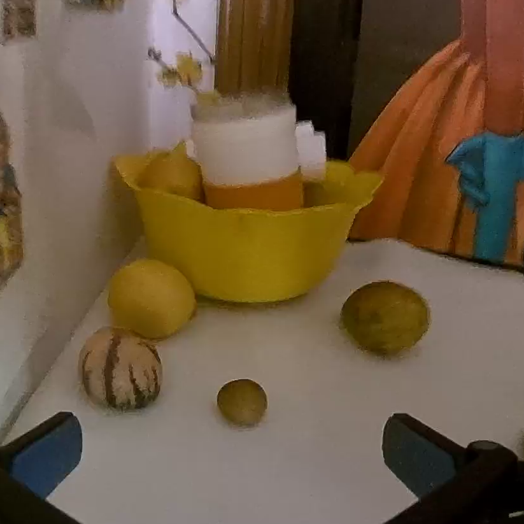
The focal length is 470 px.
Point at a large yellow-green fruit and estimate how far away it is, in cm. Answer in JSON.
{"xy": [151, 299], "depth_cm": 31.8}
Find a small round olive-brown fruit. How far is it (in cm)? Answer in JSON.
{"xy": [240, 400], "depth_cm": 26.6}
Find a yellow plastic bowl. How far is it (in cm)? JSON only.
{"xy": [247, 256], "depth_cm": 33.3}
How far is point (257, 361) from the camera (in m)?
0.33
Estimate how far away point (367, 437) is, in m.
0.27
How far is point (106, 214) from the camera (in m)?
0.38
